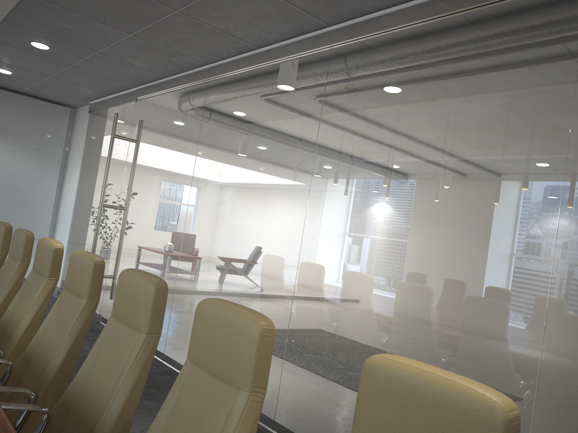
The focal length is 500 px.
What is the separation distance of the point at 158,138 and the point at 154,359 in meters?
2.80

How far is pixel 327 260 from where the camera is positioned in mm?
3940

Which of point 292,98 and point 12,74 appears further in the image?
point 12,74

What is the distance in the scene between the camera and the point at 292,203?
14.3 ft

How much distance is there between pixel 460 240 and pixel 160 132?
181 inches

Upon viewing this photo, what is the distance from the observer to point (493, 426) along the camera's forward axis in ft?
3.65

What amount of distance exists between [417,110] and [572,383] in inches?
75.9

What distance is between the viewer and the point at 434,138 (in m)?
3.35

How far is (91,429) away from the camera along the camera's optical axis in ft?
7.28

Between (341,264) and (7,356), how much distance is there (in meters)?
2.37

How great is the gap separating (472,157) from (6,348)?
129 inches

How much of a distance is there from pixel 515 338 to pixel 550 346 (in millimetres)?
182

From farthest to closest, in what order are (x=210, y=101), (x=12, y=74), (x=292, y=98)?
(x=12, y=74) > (x=210, y=101) > (x=292, y=98)

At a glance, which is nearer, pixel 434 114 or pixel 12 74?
pixel 434 114

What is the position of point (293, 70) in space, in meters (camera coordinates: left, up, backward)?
(-0.04, 1.35, -4.62)

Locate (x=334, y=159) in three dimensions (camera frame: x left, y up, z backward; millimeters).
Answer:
(-367, 463, -4043)

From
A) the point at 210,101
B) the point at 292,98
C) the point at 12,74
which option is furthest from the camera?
the point at 12,74

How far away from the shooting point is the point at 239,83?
527 cm

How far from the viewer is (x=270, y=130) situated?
475 cm

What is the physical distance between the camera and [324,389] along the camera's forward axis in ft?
12.3

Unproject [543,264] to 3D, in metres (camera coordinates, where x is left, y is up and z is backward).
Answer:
(-1.38, -0.26, -2.71)

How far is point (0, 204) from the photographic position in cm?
873

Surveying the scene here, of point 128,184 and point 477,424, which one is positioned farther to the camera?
point 128,184
